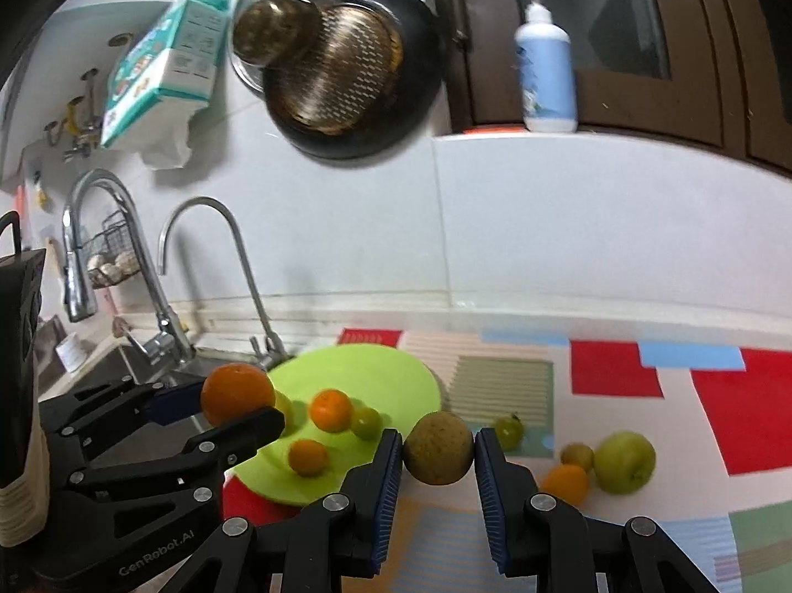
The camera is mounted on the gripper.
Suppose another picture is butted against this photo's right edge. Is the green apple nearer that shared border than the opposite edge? Yes
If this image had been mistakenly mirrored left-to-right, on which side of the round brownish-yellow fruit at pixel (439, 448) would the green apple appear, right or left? Left
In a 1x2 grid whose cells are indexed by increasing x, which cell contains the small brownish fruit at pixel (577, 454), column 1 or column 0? Column 1
